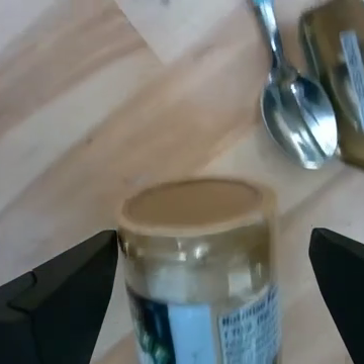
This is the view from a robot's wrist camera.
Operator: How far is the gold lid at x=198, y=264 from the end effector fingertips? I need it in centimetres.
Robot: About 1.7 cm.
